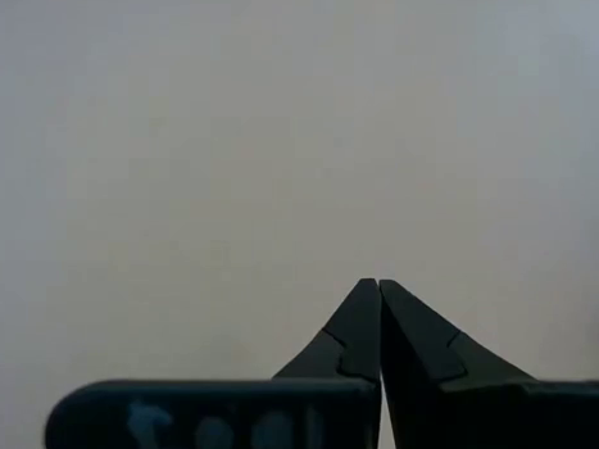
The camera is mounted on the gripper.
Q1. Which sits further from the lens, the surface at (x=98, y=240) or the surface at (x=16, y=50)?
A1. surface at (x=16, y=50)

Q2. Which sits further from the lens, the surface at (x=359, y=275) or the surface at (x=69, y=371)?
A2. surface at (x=359, y=275)

Q3. Which sits further from the lens, the surface at (x=54, y=397) or the surface at (x=255, y=150)?
A3. surface at (x=255, y=150)

Q4. Estimate how far from the lens the surface at (x=425, y=277) is. Give it in centimetres. Round it. Digits only.
A4. 22

